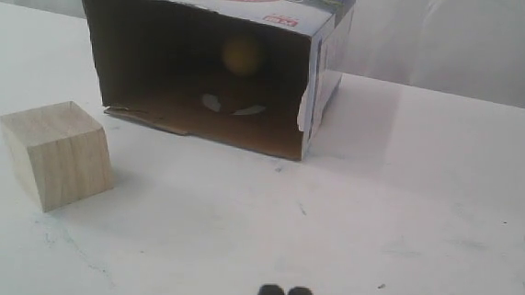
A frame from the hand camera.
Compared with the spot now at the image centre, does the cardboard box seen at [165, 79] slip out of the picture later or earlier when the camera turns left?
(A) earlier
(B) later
(B)
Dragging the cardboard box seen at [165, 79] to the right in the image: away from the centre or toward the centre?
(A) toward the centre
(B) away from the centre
(A)
